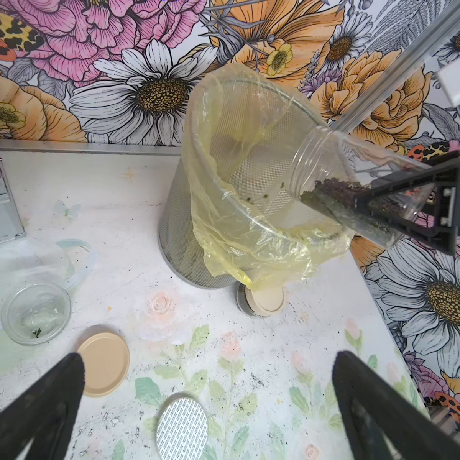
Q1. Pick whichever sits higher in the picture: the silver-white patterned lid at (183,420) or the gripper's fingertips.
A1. the gripper's fingertips

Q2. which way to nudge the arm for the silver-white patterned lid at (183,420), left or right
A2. left

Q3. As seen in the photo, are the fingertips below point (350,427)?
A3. no

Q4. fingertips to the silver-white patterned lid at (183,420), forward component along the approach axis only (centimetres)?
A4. around 16.2 centimetres

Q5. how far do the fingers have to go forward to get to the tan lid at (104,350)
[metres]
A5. around 0.203 metres

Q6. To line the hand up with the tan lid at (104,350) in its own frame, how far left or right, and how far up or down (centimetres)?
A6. left by 16.3 centimetres / down by 24.8 centimetres

